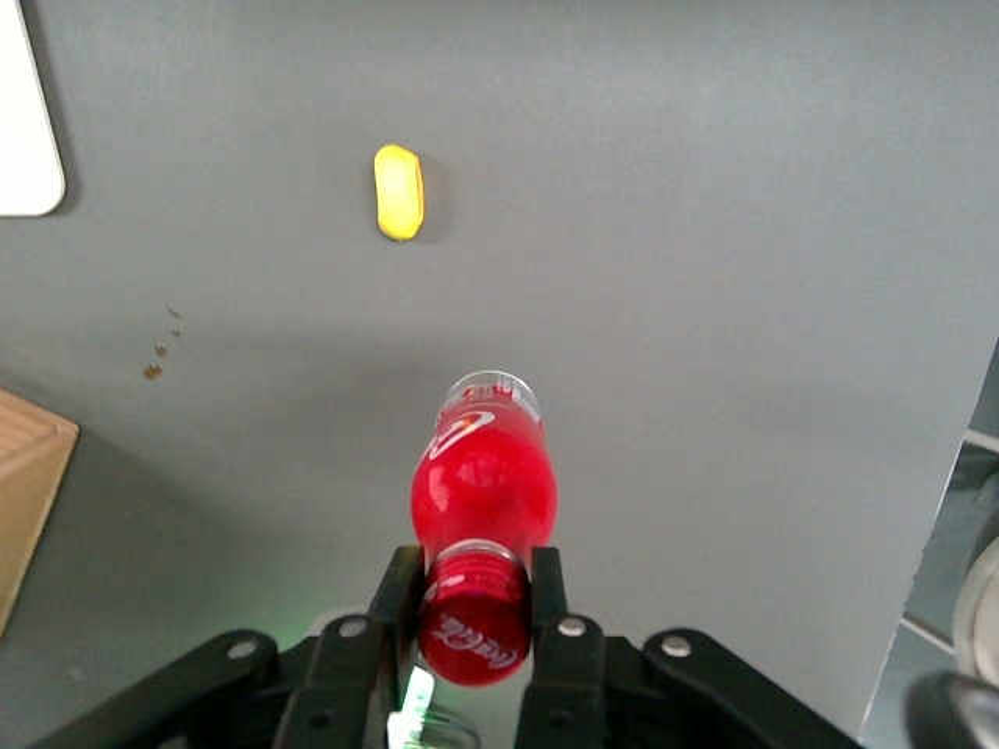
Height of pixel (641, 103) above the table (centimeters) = 0.0
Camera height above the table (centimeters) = 59.5
